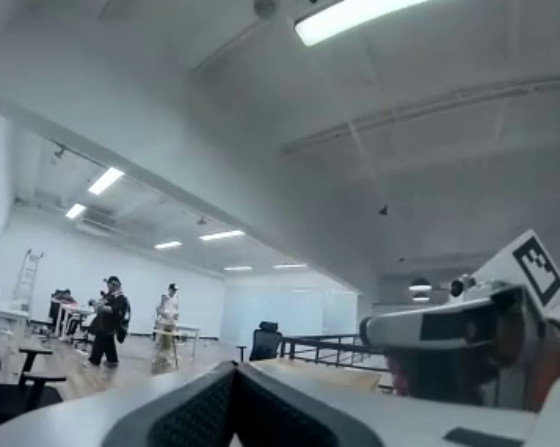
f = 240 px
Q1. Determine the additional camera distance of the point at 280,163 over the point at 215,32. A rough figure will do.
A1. 1.5 m

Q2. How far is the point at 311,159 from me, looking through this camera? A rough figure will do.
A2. 3.5 m

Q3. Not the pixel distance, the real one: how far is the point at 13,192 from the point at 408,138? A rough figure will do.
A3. 7.8 m

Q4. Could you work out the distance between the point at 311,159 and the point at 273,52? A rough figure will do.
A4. 1.7 m

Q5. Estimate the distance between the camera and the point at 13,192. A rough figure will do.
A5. 3.4 m

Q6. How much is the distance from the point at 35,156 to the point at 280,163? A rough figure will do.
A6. 4.1 m

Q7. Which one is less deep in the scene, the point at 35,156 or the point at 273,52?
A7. The point at 273,52

